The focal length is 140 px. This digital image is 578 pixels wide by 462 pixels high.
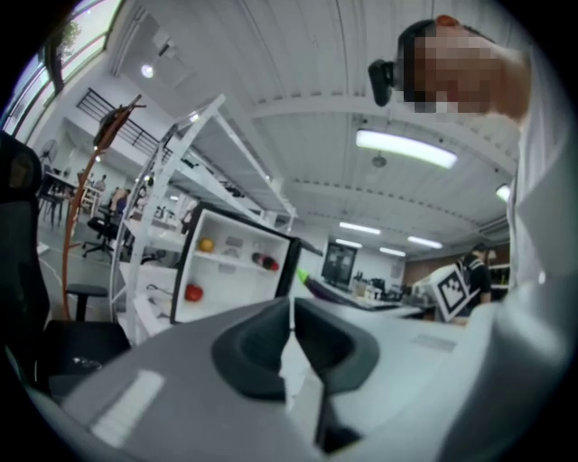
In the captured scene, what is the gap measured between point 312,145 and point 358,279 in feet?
18.745

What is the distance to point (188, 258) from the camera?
38.9 centimetres

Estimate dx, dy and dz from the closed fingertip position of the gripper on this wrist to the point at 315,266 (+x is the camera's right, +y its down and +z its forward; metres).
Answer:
(0.147, 0.167, 0.703)

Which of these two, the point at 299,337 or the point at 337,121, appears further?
the point at 337,121

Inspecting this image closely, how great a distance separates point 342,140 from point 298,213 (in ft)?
11.888

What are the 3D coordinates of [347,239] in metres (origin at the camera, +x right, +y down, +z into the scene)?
(2.485, 0.379, 5.688)

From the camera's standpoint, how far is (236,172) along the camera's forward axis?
137.0 cm

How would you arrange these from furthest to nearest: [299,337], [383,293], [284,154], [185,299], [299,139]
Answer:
[383,293] > [284,154] > [299,139] > [185,299] > [299,337]

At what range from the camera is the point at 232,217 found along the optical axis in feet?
1.554

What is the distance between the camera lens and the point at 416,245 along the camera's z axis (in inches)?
179.85

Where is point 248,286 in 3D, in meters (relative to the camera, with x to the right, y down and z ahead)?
(-0.234, 0.313, 0.713)

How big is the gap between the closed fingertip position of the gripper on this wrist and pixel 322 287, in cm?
12.1

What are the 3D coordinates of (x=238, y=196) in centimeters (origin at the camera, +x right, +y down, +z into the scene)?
(-184.0, -124.1, 458.8)

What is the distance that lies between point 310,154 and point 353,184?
3.676 ft

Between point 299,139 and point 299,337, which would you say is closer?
point 299,337

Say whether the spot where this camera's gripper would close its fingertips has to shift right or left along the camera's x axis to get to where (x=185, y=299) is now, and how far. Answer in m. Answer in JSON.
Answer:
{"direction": "left", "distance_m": 0.475}

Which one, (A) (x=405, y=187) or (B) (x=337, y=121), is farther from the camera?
(A) (x=405, y=187)

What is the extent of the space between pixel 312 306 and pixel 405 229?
16.947 ft

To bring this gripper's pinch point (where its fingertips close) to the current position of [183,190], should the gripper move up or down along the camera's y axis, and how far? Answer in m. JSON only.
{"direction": "up", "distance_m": 0.433}

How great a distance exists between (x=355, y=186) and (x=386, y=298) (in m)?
5.588

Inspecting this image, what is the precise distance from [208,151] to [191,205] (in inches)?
137.86

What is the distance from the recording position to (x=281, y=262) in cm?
60.3

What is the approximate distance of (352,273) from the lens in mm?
5633

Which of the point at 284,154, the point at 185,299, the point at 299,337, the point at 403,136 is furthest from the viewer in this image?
the point at 284,154

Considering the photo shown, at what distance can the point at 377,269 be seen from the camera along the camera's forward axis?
17.959 feet

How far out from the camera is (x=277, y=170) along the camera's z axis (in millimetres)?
2474

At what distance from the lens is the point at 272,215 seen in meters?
2.616
